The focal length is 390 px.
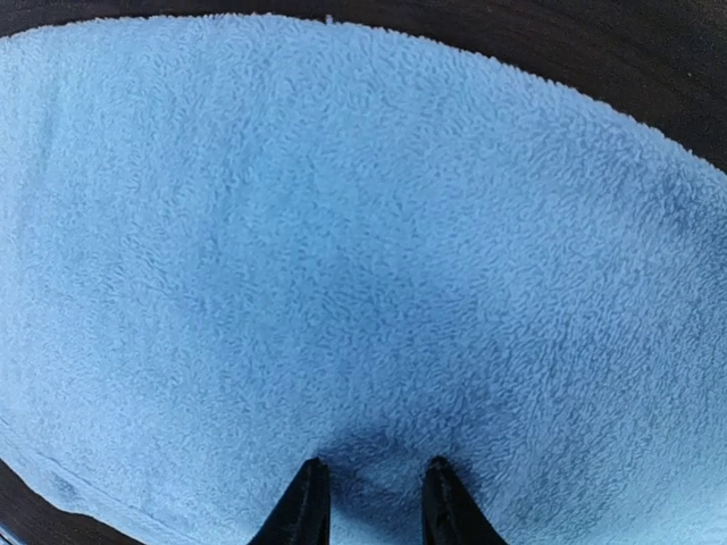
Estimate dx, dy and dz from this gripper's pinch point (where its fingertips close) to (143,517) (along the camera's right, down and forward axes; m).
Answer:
(-0.080, 0.031, 0.006)

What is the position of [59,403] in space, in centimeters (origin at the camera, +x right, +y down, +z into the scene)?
(-10.2, 4.4, 9.3)

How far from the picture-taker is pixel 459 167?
0.08 m

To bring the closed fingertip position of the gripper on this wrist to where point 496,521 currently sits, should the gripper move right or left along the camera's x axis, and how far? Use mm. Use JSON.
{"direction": "right", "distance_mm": 33}

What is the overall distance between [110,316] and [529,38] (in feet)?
0.41

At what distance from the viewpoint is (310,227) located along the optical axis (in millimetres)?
81

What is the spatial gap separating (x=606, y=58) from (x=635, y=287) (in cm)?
5.7

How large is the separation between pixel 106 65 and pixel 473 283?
0.11m

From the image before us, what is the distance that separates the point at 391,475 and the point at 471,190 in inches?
2.74

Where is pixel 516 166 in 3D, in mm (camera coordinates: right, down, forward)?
(32, -22, 77)

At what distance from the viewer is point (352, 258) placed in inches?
3.16

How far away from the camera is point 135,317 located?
3.37 inches

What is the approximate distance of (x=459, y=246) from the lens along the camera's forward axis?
8.0 cm

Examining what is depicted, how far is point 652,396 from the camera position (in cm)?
7.9

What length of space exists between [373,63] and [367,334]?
59 mm

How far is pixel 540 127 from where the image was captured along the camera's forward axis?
7.4 centimetres

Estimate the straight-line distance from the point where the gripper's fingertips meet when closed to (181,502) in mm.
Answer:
62

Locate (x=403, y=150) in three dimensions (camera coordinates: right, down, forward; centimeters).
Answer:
(0.7, -2.5, 7.8)

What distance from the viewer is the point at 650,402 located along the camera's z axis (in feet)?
0.26

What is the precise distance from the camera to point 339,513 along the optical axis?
0.291 feet

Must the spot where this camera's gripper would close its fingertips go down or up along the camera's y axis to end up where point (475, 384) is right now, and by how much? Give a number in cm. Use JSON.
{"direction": "up", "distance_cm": 2.9}

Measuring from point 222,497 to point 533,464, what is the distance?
8.6 centimetres
